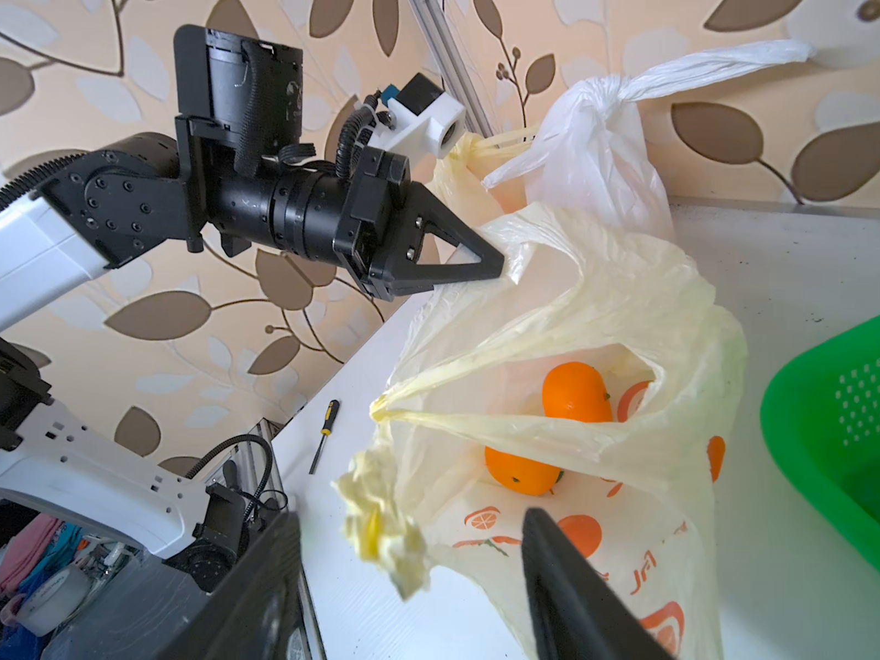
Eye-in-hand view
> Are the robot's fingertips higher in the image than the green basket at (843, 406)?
no
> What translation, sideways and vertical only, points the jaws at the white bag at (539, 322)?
right 6.9cm, up 0.0cm
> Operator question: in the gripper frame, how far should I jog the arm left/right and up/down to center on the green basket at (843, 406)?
right 30.6cm, down 7.7cm
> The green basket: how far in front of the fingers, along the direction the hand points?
14.8cm
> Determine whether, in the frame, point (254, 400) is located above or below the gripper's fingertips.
above
